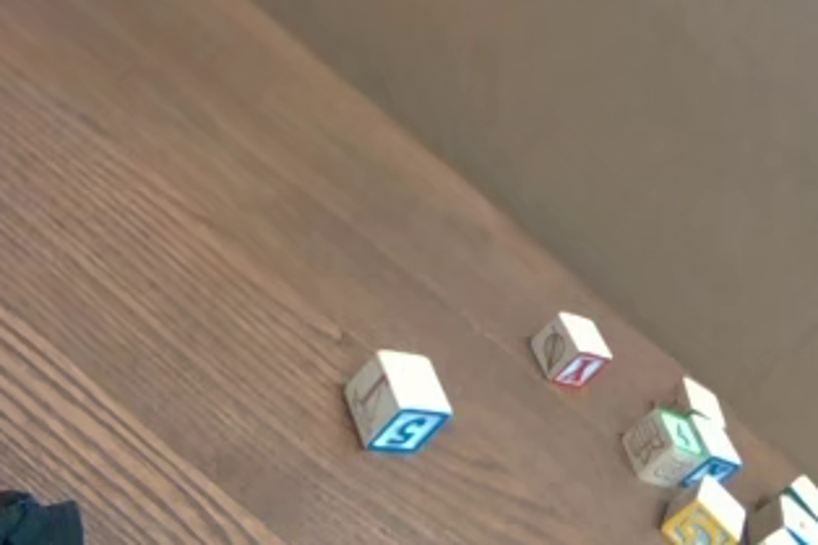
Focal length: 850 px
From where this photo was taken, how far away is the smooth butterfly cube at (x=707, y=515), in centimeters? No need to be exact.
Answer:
44
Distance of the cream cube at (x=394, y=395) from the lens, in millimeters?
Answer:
347
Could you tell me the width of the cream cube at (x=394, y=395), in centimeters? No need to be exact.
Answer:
4
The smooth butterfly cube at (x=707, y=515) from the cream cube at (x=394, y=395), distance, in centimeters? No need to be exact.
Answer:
20
